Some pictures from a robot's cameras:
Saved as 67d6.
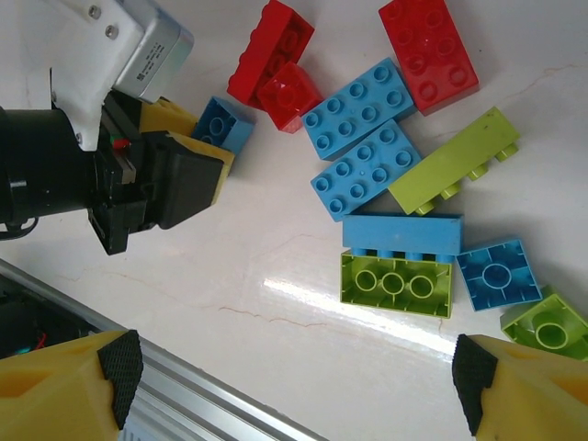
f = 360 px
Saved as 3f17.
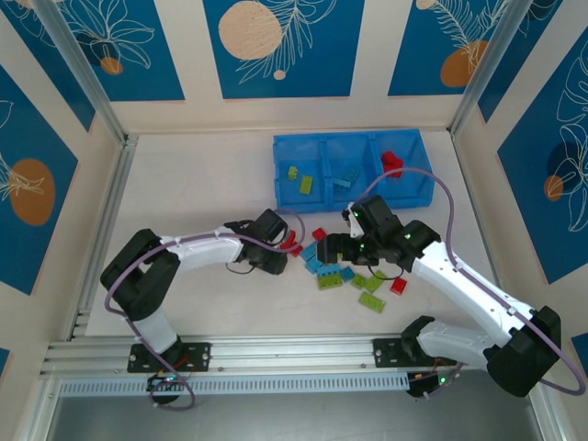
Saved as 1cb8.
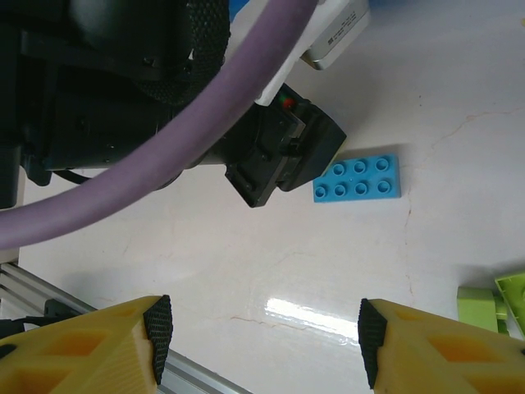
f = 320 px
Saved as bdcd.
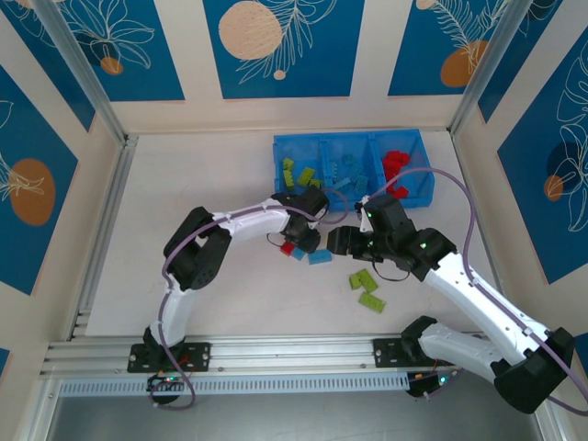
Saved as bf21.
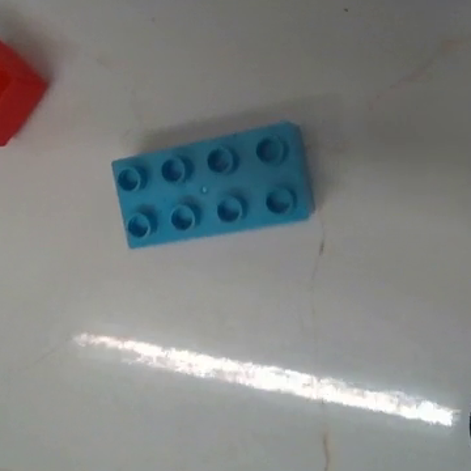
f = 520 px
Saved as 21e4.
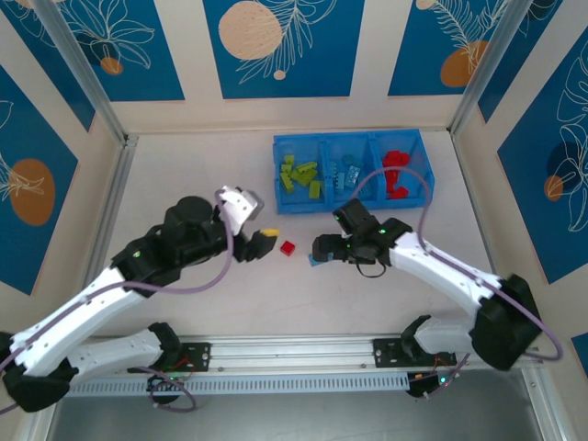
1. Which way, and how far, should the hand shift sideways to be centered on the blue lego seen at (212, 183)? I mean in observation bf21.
Left 0.3 cm
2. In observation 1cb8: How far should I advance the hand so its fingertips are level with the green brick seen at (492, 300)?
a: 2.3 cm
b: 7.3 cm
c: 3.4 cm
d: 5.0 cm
b
